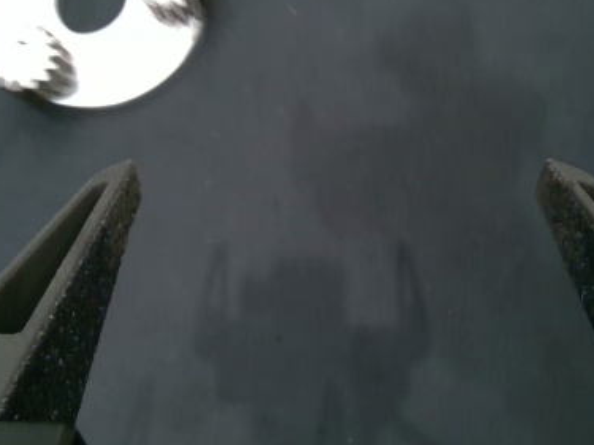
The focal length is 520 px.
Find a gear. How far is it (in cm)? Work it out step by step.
Pixel: (24, 59)
Opposite edges: (25, 27), (25, 91)
Span in pixels = 91 − 27 = 64 px
Physical span ≈ 3.7 cm
Depth = focal length × physical span ÷ span in pixels = 520 × 3.7 ÷ 64 = 30.1 cm
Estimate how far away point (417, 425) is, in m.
0.286
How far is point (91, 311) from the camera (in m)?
0.097
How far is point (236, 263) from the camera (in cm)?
30.0
